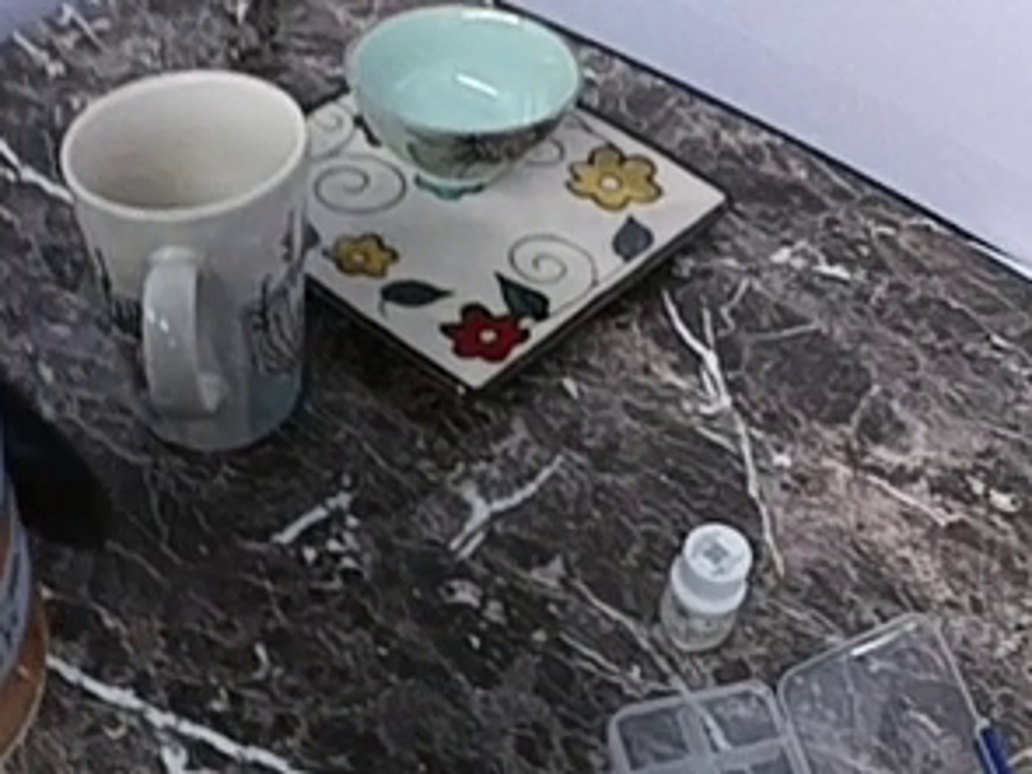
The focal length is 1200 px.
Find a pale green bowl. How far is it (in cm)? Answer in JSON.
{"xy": [463, 89], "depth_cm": 60.1}
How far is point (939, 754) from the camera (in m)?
0.437
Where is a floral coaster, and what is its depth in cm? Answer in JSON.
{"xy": [481, 278], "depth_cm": 56.5}
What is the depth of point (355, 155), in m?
0.617
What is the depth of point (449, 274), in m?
0.567
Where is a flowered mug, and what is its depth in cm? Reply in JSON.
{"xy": [183, 166], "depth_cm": 45.7}
